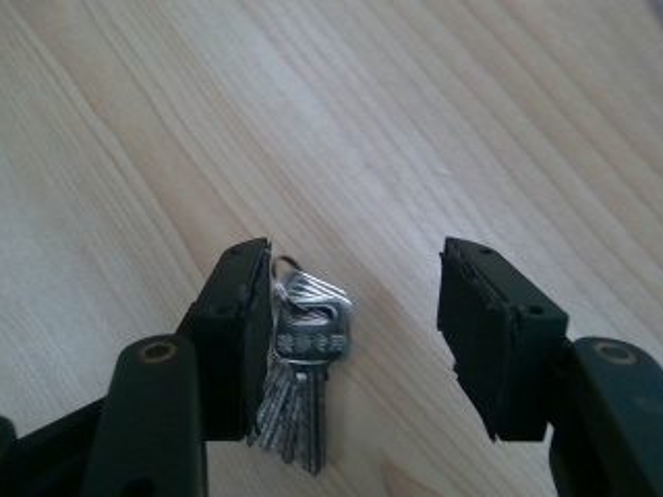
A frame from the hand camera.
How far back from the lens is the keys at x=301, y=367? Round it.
I'd estimate 6 in.
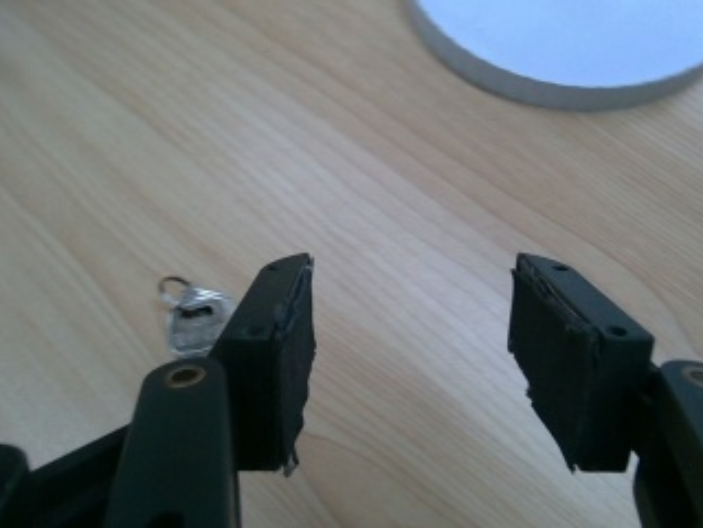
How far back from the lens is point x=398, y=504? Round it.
I'd estimate 7 in.
